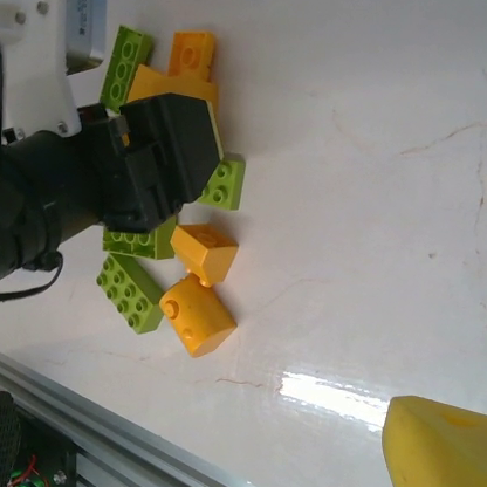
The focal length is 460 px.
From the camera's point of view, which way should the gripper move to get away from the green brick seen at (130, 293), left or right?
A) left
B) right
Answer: B)
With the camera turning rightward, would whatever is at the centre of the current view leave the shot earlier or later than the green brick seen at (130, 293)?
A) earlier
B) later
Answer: B)
